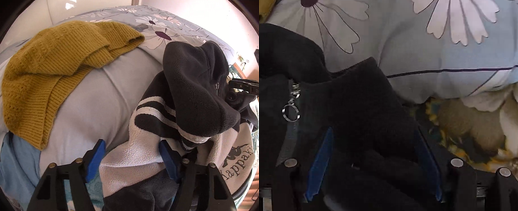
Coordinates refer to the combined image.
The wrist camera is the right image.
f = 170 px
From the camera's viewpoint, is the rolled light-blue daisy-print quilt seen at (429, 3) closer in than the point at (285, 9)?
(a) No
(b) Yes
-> b
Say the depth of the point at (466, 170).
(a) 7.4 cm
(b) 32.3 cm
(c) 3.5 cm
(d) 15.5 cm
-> a
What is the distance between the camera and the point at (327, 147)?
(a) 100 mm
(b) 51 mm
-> a
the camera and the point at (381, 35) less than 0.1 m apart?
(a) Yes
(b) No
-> b
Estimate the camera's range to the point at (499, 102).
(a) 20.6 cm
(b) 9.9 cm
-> a
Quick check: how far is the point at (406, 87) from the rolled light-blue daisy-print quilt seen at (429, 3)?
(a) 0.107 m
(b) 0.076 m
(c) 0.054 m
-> a
